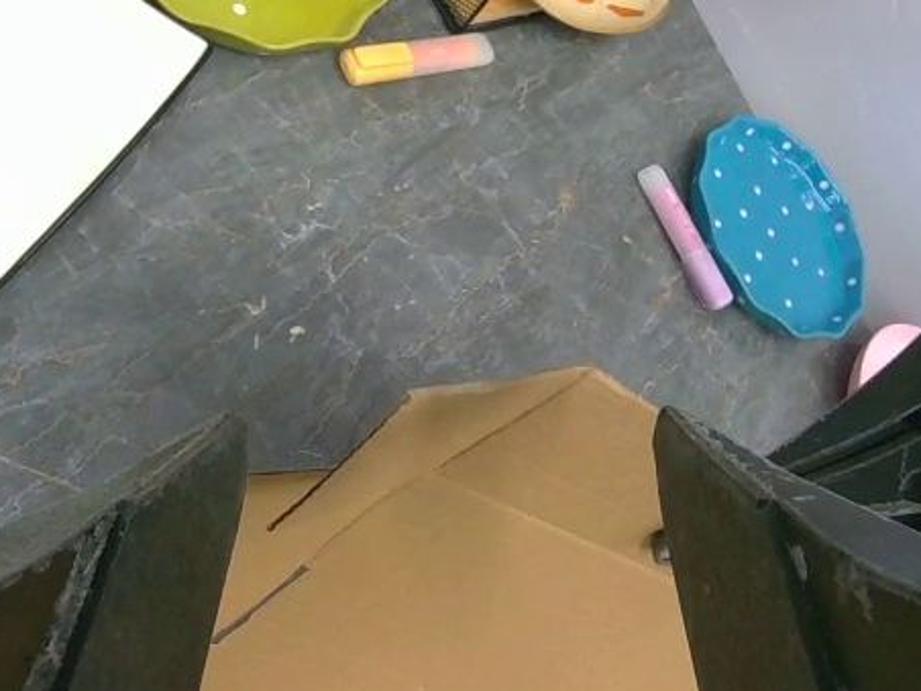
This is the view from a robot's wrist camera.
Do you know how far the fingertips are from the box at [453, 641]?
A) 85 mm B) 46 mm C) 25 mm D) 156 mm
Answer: D)
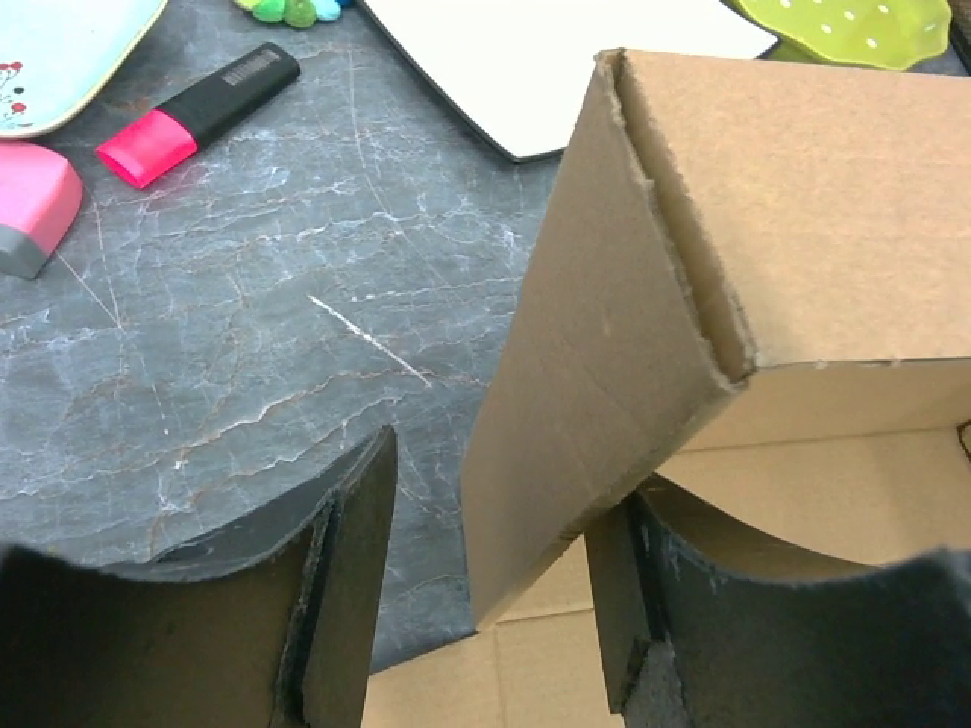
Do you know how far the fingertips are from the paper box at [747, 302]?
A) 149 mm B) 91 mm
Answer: B)
